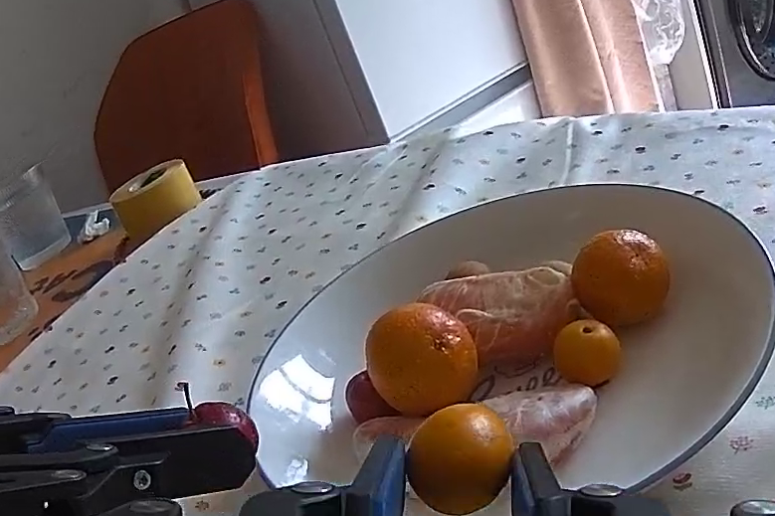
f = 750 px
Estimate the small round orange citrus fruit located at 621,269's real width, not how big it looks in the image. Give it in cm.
3.9 cm.
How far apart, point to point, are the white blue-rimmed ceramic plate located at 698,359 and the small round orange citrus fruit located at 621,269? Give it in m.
0.047 m.
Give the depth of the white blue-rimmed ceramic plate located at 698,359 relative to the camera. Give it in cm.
26.0 cm.
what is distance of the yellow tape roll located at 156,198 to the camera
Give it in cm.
61.9 cm.
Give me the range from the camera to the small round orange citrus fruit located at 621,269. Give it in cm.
28.4 cm.
